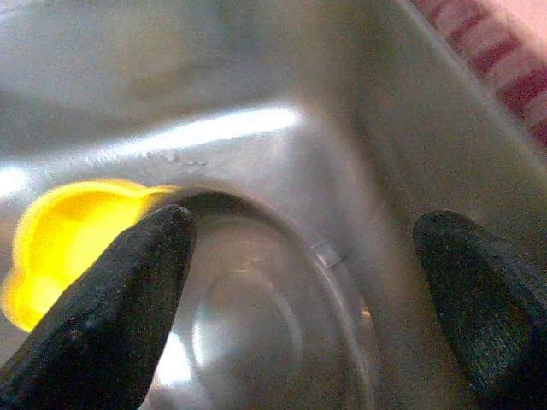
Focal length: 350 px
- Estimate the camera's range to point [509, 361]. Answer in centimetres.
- approximately 6.2 centimetres
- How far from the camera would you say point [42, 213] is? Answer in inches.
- approximately 8.5 inches
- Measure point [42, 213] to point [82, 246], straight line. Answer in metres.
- approximately 0.032 metres
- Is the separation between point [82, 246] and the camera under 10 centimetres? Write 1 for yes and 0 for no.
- 0
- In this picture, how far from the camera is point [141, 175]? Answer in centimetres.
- approximately 30.9 centimetres
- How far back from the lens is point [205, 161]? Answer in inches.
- approximately 12.1 inches
